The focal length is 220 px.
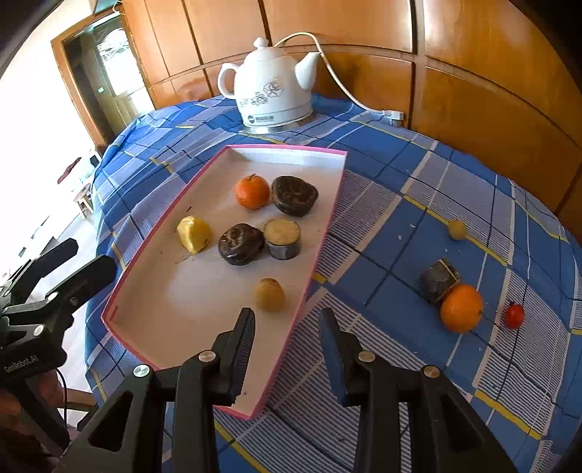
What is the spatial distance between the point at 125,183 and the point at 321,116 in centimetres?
44.9

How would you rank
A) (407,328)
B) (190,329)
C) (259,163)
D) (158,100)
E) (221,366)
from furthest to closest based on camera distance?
1. (158,100)
2. (259,163)
3. (190,329)
4. (407,328)
5. (221,366)

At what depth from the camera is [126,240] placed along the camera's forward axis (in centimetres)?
27.1

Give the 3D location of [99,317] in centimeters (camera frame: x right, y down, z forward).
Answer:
(-26.1, 8.8, 22.1)

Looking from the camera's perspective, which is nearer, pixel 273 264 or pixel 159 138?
pixel 273 264

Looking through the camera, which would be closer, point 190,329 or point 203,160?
point 190,329

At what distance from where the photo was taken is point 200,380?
0.06 m

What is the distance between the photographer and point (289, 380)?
0.15 m

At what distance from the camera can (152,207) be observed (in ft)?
0.98

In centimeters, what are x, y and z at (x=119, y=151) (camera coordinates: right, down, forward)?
(-63.7, -39.4, 61.4)

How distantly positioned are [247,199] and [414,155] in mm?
276

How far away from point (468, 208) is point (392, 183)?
116 millimetres

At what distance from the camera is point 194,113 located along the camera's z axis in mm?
620

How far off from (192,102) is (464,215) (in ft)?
3.18

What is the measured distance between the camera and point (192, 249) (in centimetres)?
22.3

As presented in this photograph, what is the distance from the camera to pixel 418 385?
62 mm

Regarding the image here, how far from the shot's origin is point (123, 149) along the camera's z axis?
0.61m

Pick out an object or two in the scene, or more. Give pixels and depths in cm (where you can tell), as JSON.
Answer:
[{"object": "pink-rimmed tray", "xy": [324, 226]}, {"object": "small red fruit", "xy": [515, 316]}, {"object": "dark cut chunk", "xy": [438, 279], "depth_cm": 15.4}, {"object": "checked cloth", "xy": [400, 204], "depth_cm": 24.1}, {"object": "yellow wedge", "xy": [194, 234], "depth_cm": 21.7}]
